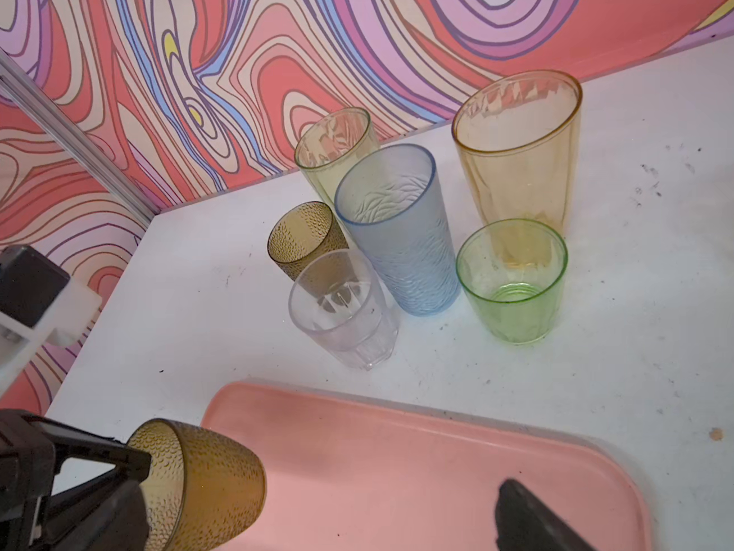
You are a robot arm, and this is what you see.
Prompt: What horizontal direction, left or right, takes the pink tray at [367, 543] to the dimpled olive-brown tumbler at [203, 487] in this picture?
Response: left

Prompt: Would the fingertips overshoot the level of the pink tray at [367, 543] were the gripper moved 7 cm forward along its axis?
Response: no

